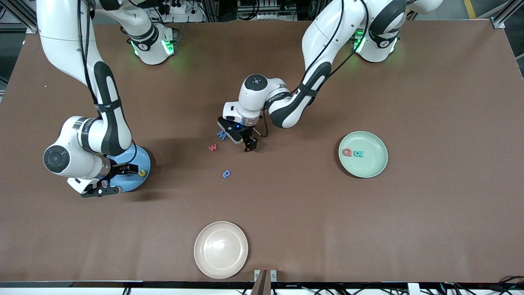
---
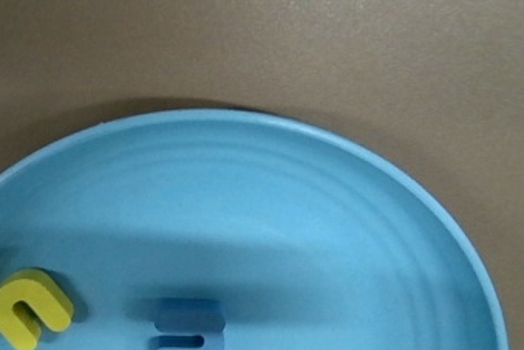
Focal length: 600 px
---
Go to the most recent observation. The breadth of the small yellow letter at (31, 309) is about 1 in.
